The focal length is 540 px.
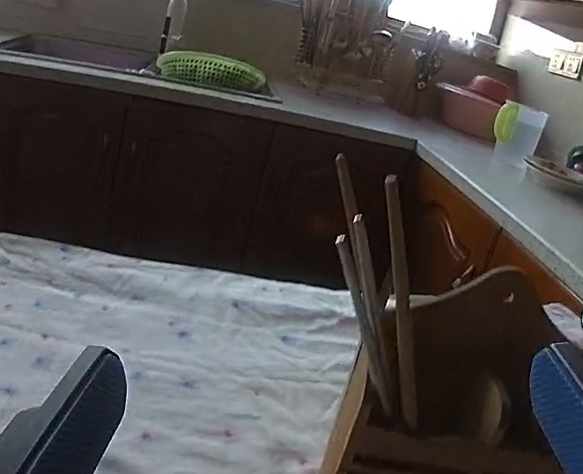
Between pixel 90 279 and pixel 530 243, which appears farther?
pixel 530 243

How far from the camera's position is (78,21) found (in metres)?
1.525

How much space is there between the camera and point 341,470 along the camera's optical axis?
0.821ft

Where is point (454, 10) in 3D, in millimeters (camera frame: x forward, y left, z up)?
(1862, -613, 856)

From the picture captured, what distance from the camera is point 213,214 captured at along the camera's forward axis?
1312 mm

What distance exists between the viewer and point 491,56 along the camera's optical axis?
1.828 meters

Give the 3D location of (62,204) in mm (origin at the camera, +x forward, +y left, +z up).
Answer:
(1243, 559, 71)

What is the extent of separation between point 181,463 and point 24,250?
0.283m

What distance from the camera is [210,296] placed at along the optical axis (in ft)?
1.673

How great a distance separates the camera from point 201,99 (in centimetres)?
118.7

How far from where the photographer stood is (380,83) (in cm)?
160.8

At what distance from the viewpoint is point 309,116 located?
1243mm

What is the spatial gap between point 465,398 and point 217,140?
3.430 feet

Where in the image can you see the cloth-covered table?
(202, 389)

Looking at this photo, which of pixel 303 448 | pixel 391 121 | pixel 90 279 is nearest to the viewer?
pixel 303 448

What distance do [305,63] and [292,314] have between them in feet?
3.883

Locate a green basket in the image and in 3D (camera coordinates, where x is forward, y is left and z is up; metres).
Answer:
(210,69), at (1.267, 0.200, 0.404)

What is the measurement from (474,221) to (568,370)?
3.123 ft
